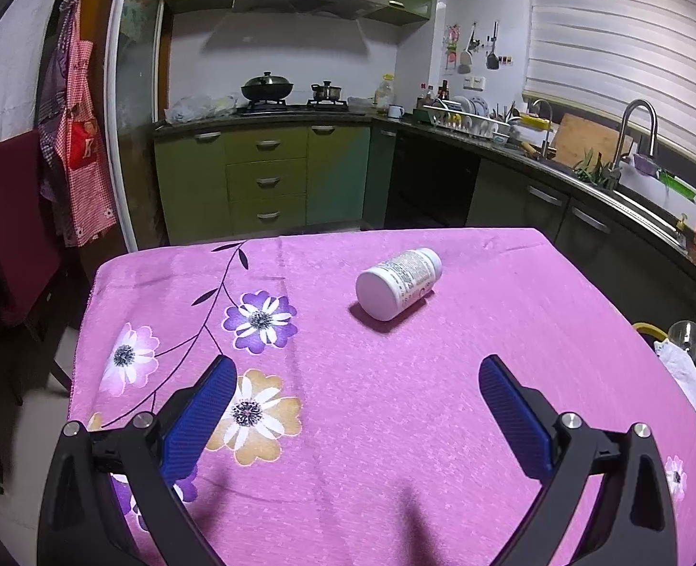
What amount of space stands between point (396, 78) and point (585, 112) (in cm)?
152.3

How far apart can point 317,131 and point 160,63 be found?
3.843 feet

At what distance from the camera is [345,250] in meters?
0.32

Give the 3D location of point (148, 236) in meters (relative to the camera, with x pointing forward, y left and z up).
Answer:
(1.201, 0.983, 0.220)

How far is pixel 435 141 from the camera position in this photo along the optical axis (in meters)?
1.19

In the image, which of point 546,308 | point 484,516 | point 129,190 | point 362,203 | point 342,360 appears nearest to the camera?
point 484,516

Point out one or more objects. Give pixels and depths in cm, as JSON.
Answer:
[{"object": "pink tablecloth", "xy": [455, 346], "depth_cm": 23.9}, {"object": "white pill bottle", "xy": [398, 282], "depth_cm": 24.2}]

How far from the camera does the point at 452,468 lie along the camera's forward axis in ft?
0.49

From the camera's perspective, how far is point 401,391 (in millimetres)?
200

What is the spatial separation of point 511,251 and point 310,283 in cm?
27.8

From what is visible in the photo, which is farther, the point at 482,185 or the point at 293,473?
the point at 482,185

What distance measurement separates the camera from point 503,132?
1280 mm

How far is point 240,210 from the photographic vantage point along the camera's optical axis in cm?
162.9

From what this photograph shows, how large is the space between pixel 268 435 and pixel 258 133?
5.283 feet

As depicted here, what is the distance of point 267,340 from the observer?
23.2 centimetres

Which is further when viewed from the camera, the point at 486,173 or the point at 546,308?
the point at 486,173

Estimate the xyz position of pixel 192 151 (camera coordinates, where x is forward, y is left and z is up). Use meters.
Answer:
(1.311, 0.841, 0.699)

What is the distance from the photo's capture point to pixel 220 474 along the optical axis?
0.14 metres
